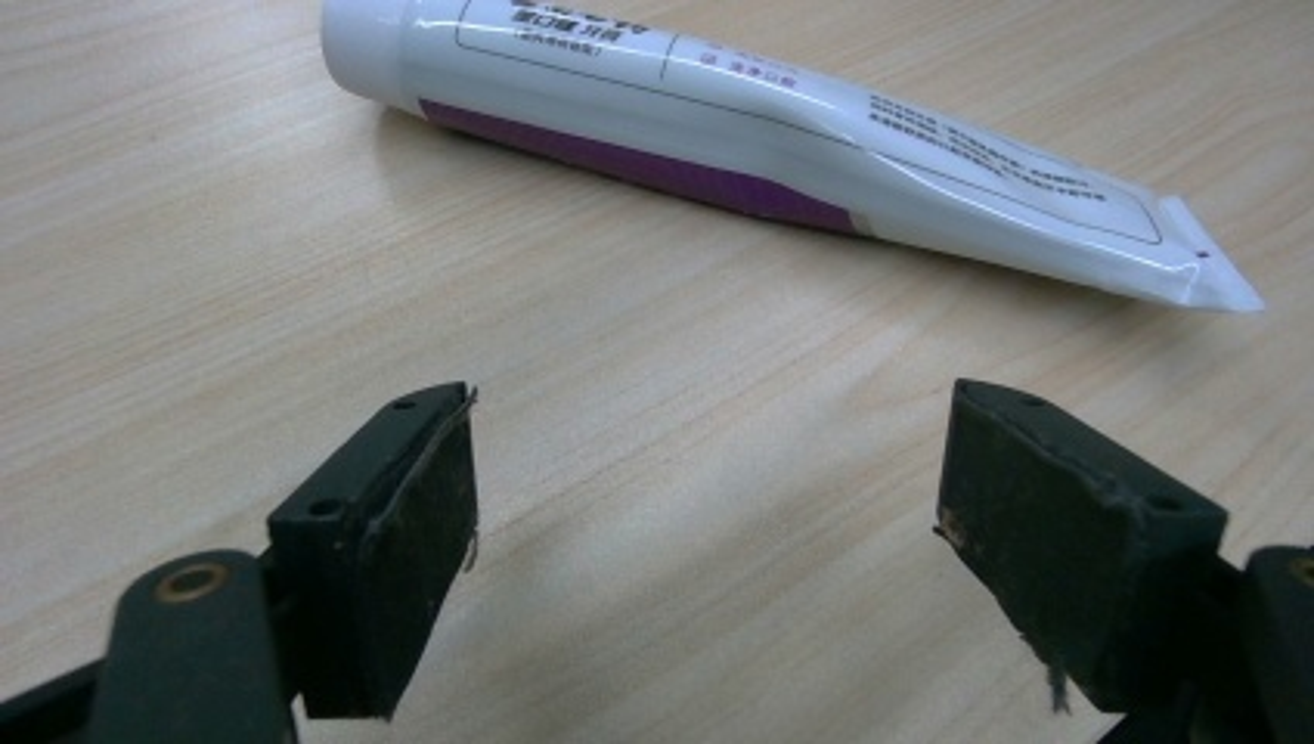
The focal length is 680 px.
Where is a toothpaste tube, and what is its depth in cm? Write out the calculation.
Pixel: (776, 131)
Edges: (773, 219), (814, 73)
Size in the image = √((814 - 773)² + (219 - 73)²) = 152 px
Physical size ≈ 3.1 cm
Distance from the camera = focal length · physical size / size in the image = 680 · 3.1 / 152 = 13.9 cm
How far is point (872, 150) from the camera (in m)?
0.138
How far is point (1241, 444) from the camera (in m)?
0.136
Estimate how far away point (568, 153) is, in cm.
15.4
